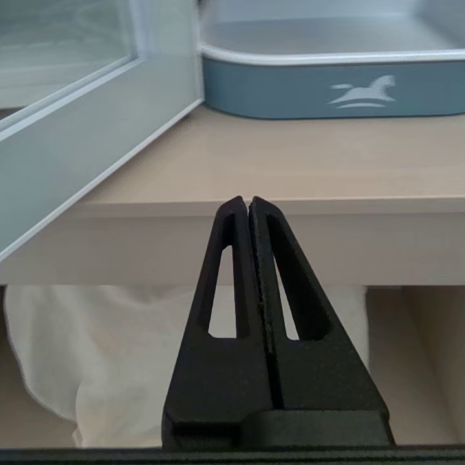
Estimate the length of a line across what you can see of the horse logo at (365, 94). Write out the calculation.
Real size ≈ 4.9 cm
Opposite edges: (330, 101), (385, 91)
Apparent size = √((385 − 330)² + (101 − 91)²) = 56 px
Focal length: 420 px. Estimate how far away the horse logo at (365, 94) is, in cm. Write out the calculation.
Depth = focal length × real size / apparent size = 420 × 4.9 / 56 = 36.8 cm
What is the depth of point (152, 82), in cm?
33.7
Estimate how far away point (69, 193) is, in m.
0.267
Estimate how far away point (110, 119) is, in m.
0.294
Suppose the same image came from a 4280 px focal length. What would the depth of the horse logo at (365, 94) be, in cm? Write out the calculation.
Depth = focal length × real size / apparent size = 4280 × 4.9 / 56 = 374.5 cm
